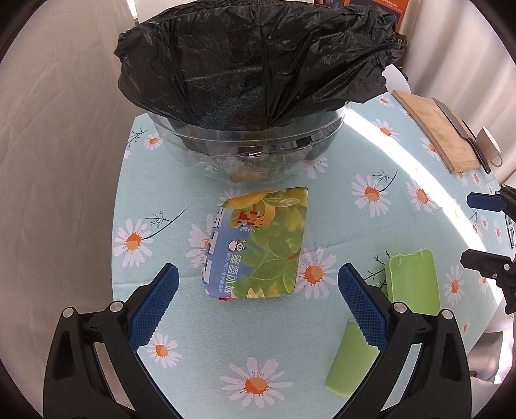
The width of the flattened drink carton at pixel (258, 242) is 3.3 inches.
Of the two, the bin at pixel (258, 81) and the flattened drink carton at pixel (258, 242), the one nearest the camera is the bin.
